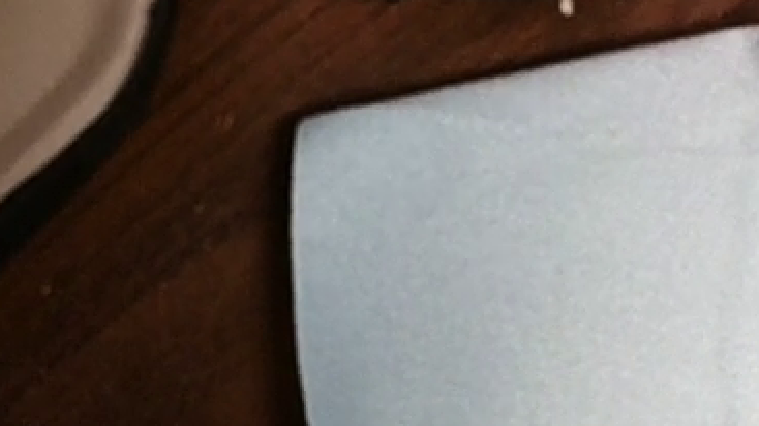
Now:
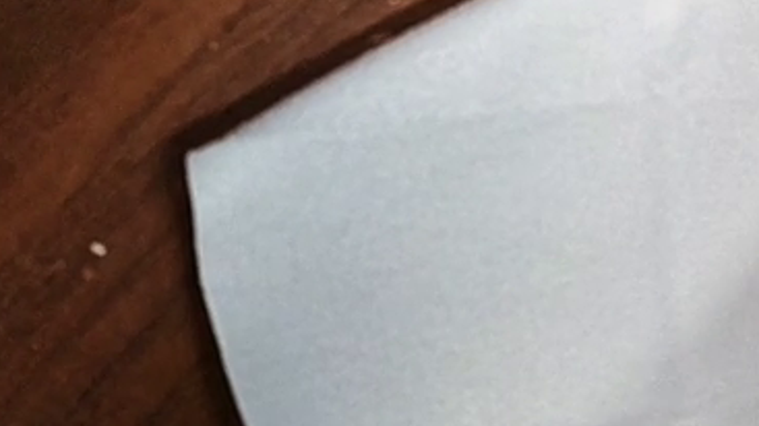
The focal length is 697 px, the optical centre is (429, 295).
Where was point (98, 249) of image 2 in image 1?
out of view
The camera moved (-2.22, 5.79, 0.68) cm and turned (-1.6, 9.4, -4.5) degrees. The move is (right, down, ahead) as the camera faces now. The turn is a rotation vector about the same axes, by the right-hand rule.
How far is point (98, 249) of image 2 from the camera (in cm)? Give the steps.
In image 1: out of view, so can't triangulate
Depth by eye ≈ 7.4 cm
